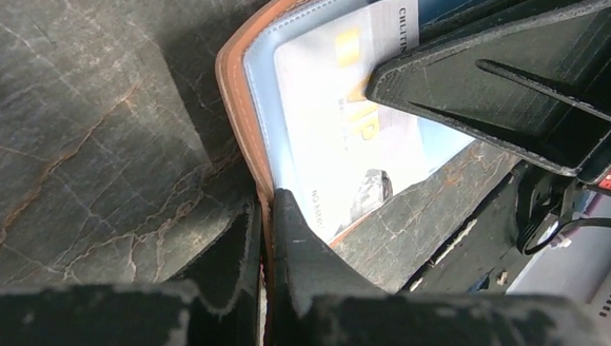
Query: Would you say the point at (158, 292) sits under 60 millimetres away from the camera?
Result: Yes
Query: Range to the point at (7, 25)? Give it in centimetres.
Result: 8.6 centimetres
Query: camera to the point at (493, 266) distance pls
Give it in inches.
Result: 13.3 inches
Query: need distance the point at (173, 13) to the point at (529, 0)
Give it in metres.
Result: 0.111 metres
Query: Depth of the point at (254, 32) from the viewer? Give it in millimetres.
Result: 124 millimetres
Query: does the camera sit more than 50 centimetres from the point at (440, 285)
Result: No
